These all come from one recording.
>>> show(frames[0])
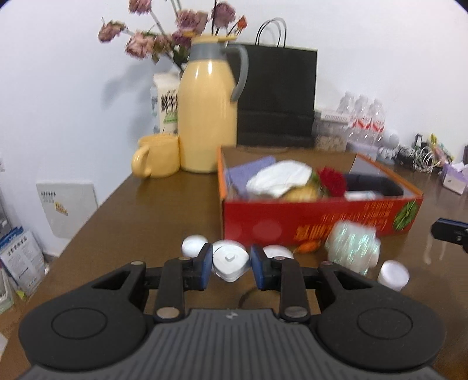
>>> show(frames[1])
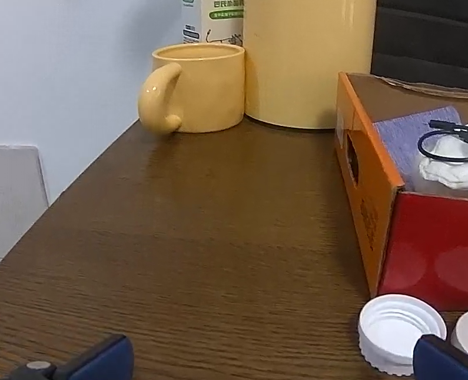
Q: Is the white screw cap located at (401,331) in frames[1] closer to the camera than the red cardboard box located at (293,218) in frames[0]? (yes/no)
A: yes
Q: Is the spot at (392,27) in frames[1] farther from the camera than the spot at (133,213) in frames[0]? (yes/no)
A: yes
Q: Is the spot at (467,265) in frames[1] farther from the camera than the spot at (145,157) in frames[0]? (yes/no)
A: no
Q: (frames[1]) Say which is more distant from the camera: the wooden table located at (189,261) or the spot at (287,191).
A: spot at (287,191)
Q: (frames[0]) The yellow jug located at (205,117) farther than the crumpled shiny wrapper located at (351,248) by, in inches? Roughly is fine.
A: 9
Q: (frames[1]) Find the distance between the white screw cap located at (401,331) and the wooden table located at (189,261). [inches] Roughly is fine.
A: 5
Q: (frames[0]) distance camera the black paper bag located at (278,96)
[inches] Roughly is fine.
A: 22
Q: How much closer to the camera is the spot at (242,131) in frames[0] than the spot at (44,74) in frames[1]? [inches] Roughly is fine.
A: 6
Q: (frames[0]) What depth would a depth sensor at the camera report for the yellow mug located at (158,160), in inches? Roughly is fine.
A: 18
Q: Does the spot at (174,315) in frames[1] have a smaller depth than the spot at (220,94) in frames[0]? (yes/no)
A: yes
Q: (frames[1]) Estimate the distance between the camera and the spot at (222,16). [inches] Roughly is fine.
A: 19
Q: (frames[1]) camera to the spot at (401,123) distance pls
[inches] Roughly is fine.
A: 15
